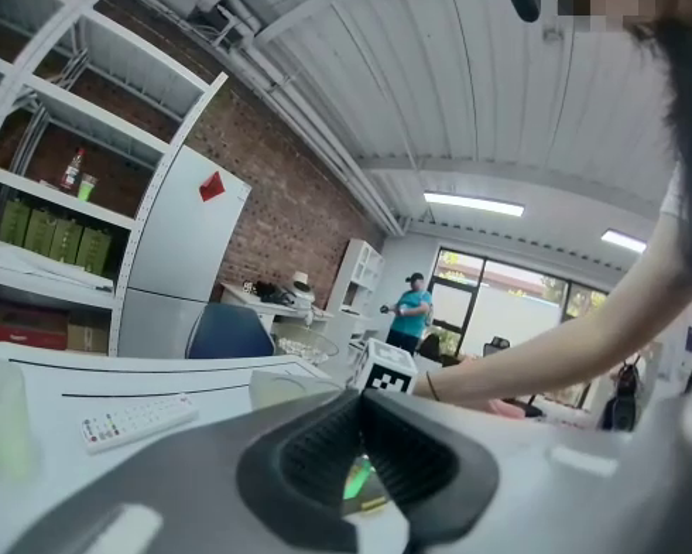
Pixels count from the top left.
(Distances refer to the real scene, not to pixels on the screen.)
How far are the point at (237, 259) and the point at (229, 228) from each other? Answer: About 0.85 m
Say the depth of the point at (232, 266). Answer: About 2.07 m
Next, the distance between the point at (401, 156) and the point at (353, 221). Answer: About 1.34 m
